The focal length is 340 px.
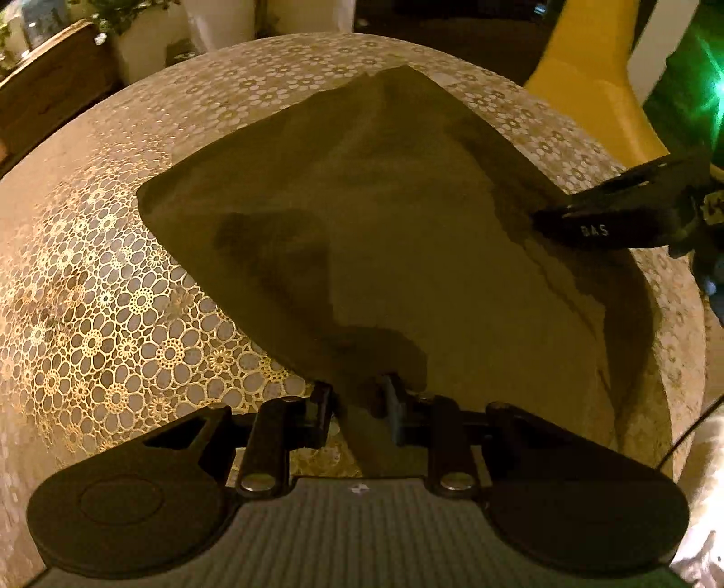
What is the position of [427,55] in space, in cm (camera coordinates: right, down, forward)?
(9.7, -35.0, 38.6)

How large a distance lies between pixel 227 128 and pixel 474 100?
27.6 centimetres

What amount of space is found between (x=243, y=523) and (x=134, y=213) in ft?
0.872

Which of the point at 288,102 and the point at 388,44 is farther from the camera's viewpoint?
the point at 388,44

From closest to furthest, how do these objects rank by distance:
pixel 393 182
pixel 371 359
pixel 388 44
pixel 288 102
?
1. pixel 371 359
2. pixel 393 182
3. pixel 288 102
4. pixel 388 44

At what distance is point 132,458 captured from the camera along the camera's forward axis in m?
0.060

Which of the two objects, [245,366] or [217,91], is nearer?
[245,366]

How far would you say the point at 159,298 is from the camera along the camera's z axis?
19.7 cm

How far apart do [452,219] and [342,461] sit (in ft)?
0.552

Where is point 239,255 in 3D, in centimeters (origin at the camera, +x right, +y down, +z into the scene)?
(-7.5, -2.9, 20.5)

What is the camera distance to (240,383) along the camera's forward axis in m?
0.179

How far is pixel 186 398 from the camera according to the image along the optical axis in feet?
0.562

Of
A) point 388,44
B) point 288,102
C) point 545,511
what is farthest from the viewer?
point 388,44

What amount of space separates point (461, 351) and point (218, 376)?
13.7 cm

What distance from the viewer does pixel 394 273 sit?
0.660 ft

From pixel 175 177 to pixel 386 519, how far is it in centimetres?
27.8

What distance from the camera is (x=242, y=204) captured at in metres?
0.224

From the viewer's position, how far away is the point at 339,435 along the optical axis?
0.157 m

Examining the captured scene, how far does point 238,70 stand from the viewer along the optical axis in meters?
0.337

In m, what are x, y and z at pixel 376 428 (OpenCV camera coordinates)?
(0.008, 0.061, 0.158)

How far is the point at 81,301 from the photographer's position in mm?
190

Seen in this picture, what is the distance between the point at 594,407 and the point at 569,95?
651mm

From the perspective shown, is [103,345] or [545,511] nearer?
[545,511]
